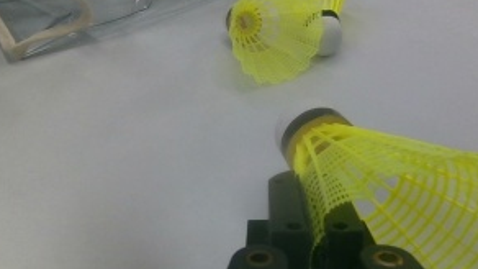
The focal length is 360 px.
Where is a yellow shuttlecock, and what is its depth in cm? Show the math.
Position in the image: (274, 18)
Edge pixels: (229, 32), (321, 32)
Size in the image = 321 - 229 = 92 px
Actual size ≈ 6.2 cm
Depth = focal length · actual size / size in the image = 360 · 6.2 / 92 = 24.3 cm
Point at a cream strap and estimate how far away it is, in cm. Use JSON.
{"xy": [15, 48], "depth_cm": 26.7}
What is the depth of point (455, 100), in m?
0.22
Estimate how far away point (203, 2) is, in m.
0.33
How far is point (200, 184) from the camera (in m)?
0.18
